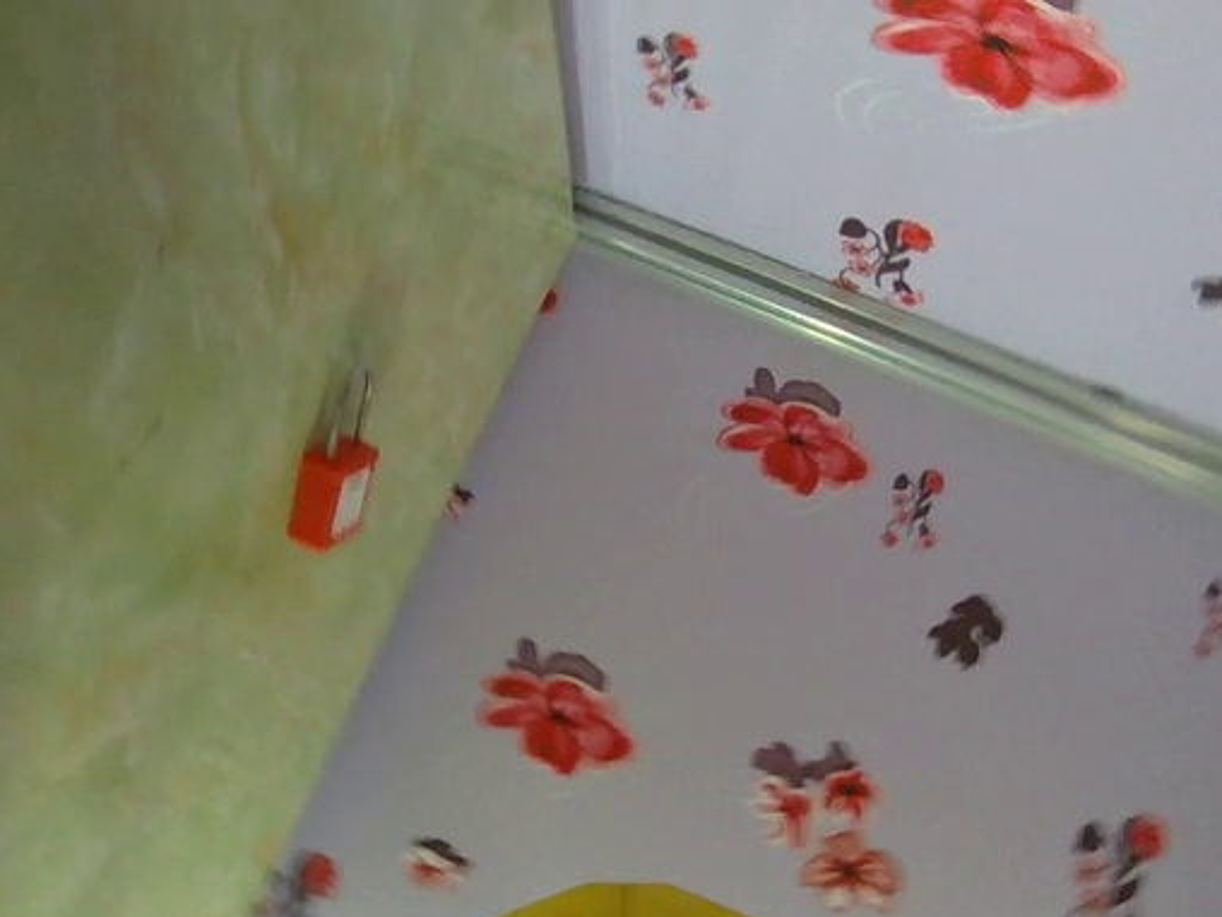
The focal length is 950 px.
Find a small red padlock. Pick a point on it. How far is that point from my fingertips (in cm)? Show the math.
Where the fingertips would meet: pixel (624, 872), depth ≈ 9.5 cm
Small red padlock: pixel (337, 468), depth ≈ 43.2 cm
Ahead = object depth - fingertip depth = 43.2 - 9.5 = 33.7 cm
Right of the fingertips ≈ -12.7 cm
Down from the fingertips ≈ -7.9 cm
Total distance = sqrt(ahead^2 + right^2 + down^2) = sqrt(33.7^2 + (-12.7)^2 + (-7.9)^2) = 36.9 cm
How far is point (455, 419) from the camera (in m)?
0.622
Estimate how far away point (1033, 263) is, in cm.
59.2
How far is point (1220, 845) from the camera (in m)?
0.684
